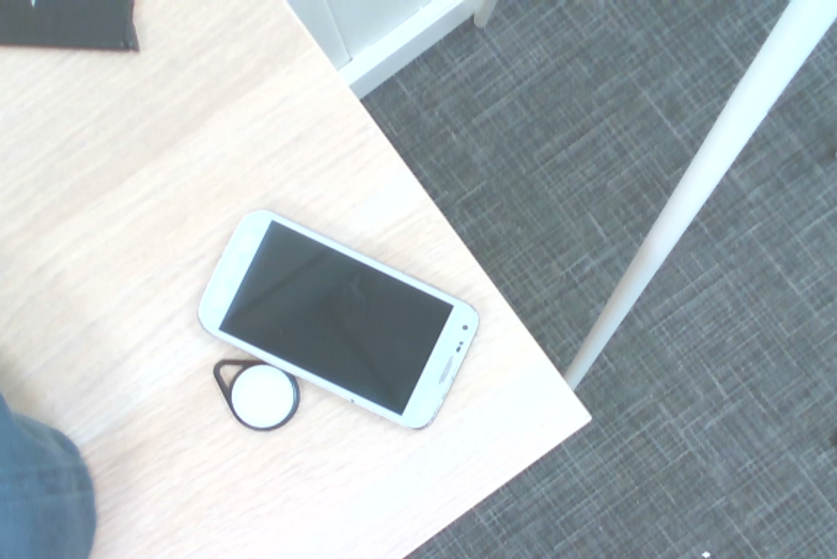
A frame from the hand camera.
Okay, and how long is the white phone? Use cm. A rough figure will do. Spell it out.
Fourteen centimetres
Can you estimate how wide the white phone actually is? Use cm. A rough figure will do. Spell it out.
Seven centimetres
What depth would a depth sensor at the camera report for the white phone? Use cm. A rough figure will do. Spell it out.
Forty-six centimetres
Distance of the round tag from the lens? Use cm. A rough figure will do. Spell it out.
Forty-seven centimetres
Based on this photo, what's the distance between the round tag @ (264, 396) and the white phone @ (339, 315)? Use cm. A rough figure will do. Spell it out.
Six centimetres
